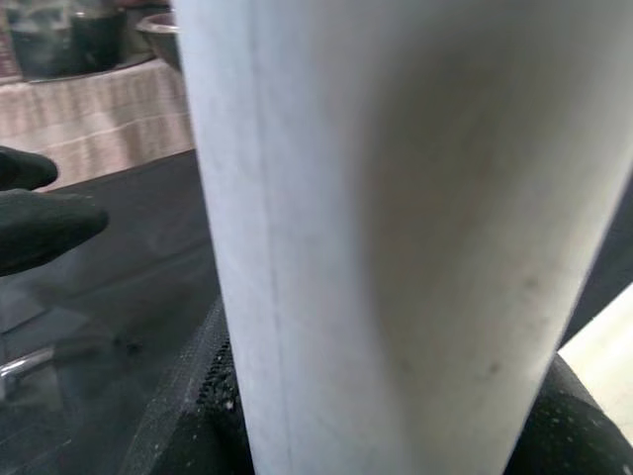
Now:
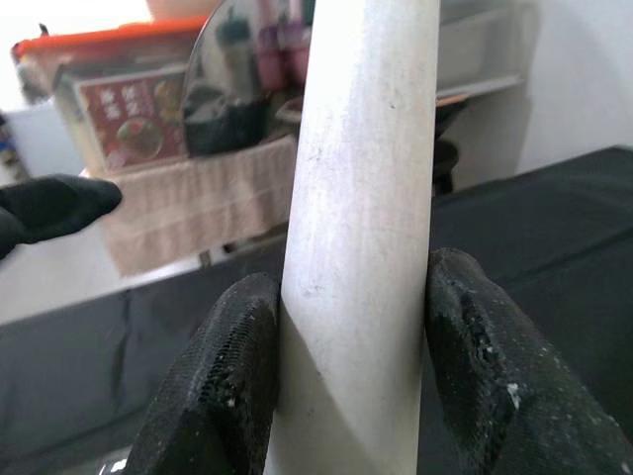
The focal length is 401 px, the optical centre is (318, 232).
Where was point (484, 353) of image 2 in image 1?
on the gripper
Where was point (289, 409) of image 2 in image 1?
moved
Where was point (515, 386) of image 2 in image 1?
on the gripper
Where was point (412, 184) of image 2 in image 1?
moved
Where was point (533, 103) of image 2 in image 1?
out of view
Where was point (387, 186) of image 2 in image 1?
moved
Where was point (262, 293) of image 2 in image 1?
on the gripper
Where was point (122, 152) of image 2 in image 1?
out of view
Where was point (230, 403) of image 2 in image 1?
on the gripper
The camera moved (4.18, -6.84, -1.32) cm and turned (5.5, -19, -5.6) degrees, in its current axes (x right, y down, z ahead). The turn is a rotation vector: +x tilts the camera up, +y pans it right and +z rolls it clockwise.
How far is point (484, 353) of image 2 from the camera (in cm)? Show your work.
Match in image 1: it moves with the camera, so can't triangulate
Estimated depth ≈ 6.2 cm
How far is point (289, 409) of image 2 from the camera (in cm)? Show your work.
Match in image 1: it moved, so can't triangulate
Estimated depth ≈ 8.2 cm
